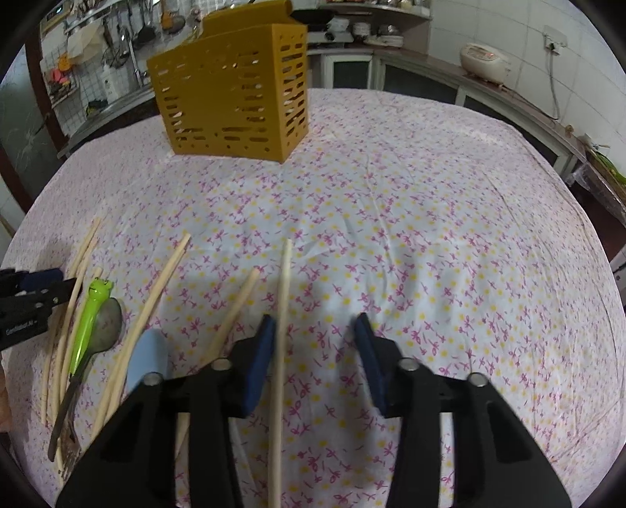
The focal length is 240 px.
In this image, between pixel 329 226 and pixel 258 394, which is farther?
pixel 329 226

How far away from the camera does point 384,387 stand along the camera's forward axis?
0.215ft

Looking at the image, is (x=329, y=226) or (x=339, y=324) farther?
(x=329, y=226)

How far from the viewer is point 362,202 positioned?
17.6cm

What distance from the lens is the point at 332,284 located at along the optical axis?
138mm

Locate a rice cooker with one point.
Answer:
(485, 63)

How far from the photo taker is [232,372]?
0.232 feet

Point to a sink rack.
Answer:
(61, 81)

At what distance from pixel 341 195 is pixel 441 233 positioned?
8.1 cm

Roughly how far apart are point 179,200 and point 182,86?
0.116m

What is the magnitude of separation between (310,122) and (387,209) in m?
0.166

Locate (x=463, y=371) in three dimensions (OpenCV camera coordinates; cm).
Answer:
(8.2, 6.3, 10.3)

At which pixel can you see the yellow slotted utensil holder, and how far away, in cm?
[235,106], 17.4 cm

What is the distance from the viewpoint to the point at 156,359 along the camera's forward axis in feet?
0.335

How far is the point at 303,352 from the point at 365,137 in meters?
0.222

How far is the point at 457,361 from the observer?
107 mm

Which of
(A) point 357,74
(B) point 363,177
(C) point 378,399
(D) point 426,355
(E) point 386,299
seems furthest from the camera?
(A) point 357,74

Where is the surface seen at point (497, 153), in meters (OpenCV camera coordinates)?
(0.253, -0.143, 0.239)

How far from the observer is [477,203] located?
0.581ft

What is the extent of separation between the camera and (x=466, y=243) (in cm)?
15.2
